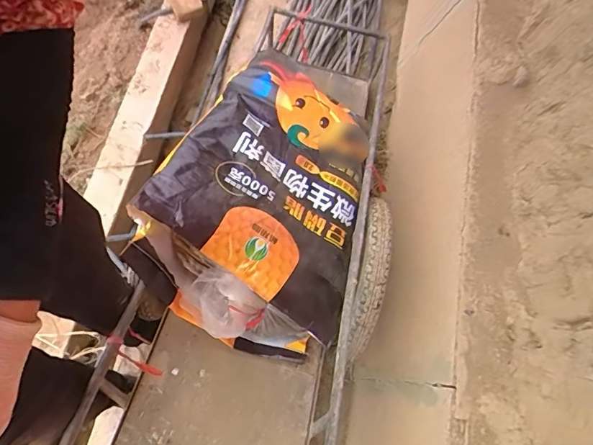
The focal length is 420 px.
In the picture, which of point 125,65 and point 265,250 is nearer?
point 265,250

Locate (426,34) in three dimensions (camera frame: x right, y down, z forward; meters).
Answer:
(0.494, -0.713, 1.610)

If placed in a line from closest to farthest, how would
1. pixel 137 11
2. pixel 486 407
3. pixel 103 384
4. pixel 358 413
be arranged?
pixel 103 384, pixel 486 407, pixel 358 413, pixel 137 11

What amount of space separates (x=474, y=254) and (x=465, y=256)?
0.075 ft

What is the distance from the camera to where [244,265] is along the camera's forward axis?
843 millimetres

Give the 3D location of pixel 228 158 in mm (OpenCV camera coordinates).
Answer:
(-144, -137, 899)

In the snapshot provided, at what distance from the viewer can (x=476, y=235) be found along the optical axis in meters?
1.008

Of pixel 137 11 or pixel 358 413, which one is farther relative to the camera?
pixel 137 11

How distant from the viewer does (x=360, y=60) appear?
5.590 ft

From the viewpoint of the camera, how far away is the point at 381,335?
48.97 inches

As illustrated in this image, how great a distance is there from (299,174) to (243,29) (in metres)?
1.103

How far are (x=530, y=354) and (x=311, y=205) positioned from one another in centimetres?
55.4

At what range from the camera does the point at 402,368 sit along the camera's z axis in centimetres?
106.9

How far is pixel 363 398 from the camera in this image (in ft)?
3.827

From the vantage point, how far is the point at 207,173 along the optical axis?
853 mm

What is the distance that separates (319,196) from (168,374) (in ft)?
1.665

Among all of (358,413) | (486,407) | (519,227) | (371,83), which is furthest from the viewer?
(371,83)

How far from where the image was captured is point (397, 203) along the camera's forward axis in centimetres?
167.2

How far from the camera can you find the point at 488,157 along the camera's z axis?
1.126 meters

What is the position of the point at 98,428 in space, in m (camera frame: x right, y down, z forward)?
(-0.544, 0.565, 1.162)

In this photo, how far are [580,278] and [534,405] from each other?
0.875 feet

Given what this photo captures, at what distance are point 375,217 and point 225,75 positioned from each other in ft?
3.099

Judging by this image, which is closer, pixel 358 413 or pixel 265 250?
pixel 265 250
